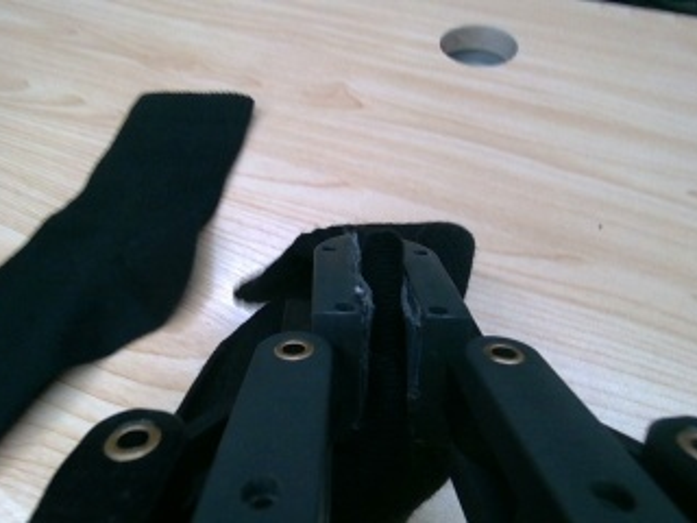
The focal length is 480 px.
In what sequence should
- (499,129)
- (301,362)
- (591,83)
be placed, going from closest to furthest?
1. (301,362)
2. (499,129)
3. (591,83)

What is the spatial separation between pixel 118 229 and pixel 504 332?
7.16 inches

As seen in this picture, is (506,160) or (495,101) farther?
(495,101)

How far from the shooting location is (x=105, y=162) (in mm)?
255

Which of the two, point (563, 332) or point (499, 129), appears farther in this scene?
point (499, 129)

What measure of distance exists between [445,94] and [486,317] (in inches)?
5.89

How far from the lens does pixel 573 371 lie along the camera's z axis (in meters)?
0.180

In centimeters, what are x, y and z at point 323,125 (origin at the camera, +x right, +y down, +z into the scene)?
(-1.4, -7.7, 26.8)

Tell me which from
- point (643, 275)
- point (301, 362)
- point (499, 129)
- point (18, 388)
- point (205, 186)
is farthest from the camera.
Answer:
point (499, 129)

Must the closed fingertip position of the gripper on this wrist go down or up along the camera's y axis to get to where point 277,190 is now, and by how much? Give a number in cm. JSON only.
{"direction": "up", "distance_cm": 4.2}

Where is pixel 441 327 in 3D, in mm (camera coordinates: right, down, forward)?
(15, 11, 78)

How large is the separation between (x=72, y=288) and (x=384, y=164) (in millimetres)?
160

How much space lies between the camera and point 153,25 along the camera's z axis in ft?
1.122

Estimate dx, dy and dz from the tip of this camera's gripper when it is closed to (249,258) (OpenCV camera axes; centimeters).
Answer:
(-5.0, -0.8, 10.2)

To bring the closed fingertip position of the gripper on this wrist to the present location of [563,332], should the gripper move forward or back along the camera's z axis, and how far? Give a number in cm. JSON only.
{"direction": "forward", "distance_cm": 7.7}

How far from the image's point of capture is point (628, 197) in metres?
0.231

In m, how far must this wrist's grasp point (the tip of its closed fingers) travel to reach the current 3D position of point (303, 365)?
0.046

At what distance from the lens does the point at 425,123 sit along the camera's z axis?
10.52 inches

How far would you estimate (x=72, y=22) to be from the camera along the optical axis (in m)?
0.348

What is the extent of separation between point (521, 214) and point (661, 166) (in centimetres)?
8.2

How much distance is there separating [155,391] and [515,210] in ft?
0.580

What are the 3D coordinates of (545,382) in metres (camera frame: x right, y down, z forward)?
(0.027, 0.017, 0.066)

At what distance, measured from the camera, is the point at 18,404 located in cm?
17.5

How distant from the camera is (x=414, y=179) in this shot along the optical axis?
24.1cm

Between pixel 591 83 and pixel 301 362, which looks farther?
pixel 591 83

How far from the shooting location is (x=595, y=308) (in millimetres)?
196

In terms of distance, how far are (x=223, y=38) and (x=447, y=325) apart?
31.8 cm
